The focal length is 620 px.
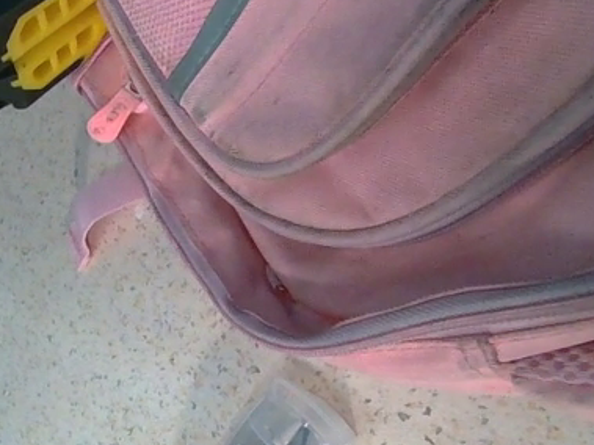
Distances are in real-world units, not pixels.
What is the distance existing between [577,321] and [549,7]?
0.066 m

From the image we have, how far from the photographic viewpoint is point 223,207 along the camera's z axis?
0.224 m

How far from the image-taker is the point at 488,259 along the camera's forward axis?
0.514 ft

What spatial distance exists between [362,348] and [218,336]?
130mm

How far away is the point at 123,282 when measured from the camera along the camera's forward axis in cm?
32.3

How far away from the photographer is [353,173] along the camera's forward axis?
0.571ft

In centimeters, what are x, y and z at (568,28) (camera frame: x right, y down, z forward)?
(5.5, -3.9, 13.3)

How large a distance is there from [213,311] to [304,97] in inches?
5.73

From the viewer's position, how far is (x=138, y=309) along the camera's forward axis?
315mm

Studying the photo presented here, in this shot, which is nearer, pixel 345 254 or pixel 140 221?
pixel 345 254

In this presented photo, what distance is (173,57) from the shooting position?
0.638 feet

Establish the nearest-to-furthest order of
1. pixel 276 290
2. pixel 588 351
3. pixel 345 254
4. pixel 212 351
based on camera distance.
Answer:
pixel 588 351
pixel 345 254
pixel 276 290
pixel 212 351

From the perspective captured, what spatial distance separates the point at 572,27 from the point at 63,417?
33.8cm

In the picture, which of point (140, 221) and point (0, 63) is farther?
point (140, 221)

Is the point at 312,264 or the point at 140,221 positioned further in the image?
the point at 140,221

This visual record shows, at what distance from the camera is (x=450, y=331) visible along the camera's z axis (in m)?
0.150

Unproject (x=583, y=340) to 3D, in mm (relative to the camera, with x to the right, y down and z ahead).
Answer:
(61, 26, 137)

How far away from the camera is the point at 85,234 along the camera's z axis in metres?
0.344

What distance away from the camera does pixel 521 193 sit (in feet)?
0.487

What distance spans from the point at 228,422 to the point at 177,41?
170 millimetres

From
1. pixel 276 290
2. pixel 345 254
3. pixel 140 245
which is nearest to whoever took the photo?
pixel 345 254

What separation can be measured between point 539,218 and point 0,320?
375 millimetres

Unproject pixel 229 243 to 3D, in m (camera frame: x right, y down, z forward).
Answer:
(-0.024, 0.008, 0.216)
